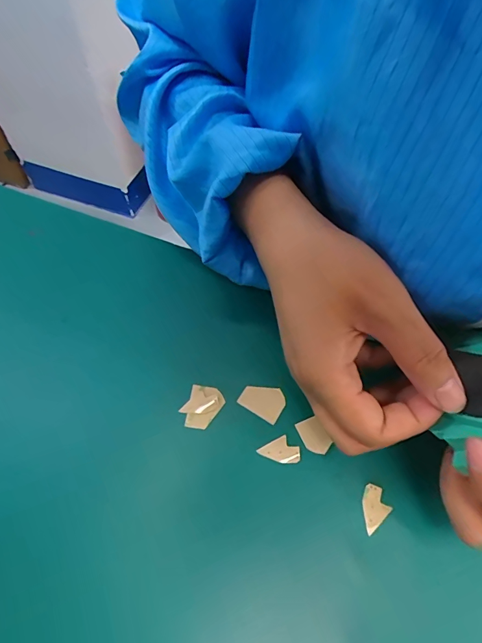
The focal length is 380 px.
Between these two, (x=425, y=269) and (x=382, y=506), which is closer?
(x=425, y=269)

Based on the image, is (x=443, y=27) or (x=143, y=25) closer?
(x=443, y=27)

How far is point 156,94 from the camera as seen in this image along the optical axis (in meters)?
0.260

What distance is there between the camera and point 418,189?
0.167 m

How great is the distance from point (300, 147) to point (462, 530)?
0.704 ft

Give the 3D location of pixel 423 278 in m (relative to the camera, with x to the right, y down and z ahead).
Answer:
(0.086, -0.020, 0.183)

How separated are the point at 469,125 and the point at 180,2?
18.2cm

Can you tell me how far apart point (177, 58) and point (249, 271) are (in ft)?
0.520

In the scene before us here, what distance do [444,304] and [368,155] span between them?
0.079 metres

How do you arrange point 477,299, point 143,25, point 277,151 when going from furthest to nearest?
point 143,25 > point 277,151 > point 477,299

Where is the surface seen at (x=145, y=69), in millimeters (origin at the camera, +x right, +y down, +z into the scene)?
(-68, -179, 267)

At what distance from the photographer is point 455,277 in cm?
17.3

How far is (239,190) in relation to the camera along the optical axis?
209 mm

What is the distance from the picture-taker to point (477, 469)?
0.560 ft

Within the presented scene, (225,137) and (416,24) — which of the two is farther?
(225,137)

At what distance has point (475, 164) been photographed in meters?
0.157

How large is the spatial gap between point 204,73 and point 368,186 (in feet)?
0.526

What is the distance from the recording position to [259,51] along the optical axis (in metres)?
0.196

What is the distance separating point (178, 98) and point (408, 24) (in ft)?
0.542

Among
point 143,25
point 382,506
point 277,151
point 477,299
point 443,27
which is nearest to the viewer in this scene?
point 443,27

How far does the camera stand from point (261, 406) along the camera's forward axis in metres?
0.267

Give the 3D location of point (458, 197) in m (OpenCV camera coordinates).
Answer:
(0.093, -0.053, 0.163)

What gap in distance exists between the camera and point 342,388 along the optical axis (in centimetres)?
18.1
